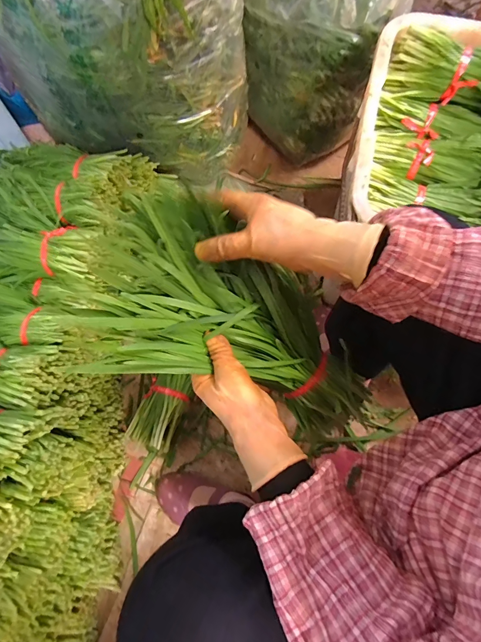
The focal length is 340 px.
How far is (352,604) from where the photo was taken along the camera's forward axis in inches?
10.18

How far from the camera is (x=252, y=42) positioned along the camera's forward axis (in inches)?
29.26

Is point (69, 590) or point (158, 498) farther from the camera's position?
point (158, 498)

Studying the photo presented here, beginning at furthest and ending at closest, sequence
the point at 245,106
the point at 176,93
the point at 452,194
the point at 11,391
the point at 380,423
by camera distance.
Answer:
the point at 245,106 → the point at 380,423 → the point at 176,93 → the point at 452,194 → the point at 11,391

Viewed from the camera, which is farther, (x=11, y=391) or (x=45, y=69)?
(x=45, y=69)

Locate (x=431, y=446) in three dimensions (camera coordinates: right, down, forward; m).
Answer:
(0.200, 0.134, 0.373)

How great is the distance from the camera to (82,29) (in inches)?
21.12

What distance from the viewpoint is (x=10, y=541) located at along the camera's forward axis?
1.520 feet

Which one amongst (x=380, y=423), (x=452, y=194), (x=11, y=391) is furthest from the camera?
(x=380, y=423)

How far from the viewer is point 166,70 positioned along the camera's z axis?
2.001 feet

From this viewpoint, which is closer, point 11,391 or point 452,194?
point 11,391

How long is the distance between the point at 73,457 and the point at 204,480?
0.257 m

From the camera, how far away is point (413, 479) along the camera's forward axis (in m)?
0.333

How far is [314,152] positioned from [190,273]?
28.76 inches

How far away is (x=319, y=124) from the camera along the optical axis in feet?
2.722

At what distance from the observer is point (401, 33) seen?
619mm

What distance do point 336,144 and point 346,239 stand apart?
0.719 m

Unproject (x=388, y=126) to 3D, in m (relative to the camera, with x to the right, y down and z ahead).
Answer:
(0.266, -0.351, 0.648)

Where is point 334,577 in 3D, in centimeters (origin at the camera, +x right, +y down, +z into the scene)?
(7.4, 20.5, 27.4)

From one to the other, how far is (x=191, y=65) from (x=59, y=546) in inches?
33.37

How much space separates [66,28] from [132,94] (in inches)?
5.28

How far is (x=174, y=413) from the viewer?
68.1cm

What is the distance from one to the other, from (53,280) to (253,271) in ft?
1.536
